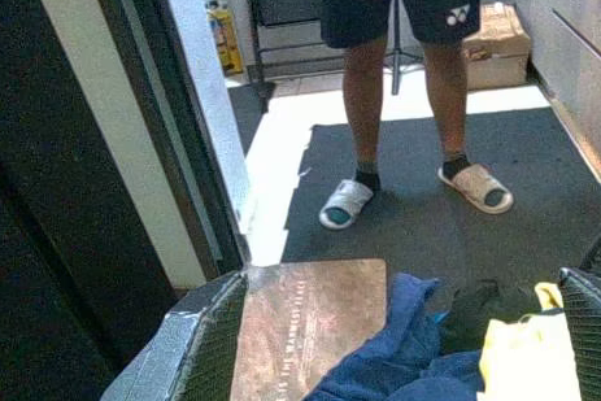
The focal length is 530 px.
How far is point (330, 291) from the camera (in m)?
1.18
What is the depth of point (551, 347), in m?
0.38
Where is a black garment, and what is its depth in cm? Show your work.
Position in the image: (484, 301)
Endpoints: (442, 338), (522, 285)
Span in pixels = √((522 − 442)² + (338 − 285)²) = 96 px
True span ≈ 8.7 cm
Distance = focal length × true span / span in pixels = 530 × 8.7 / 96 = 48.0 cm
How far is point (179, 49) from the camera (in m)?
1.02
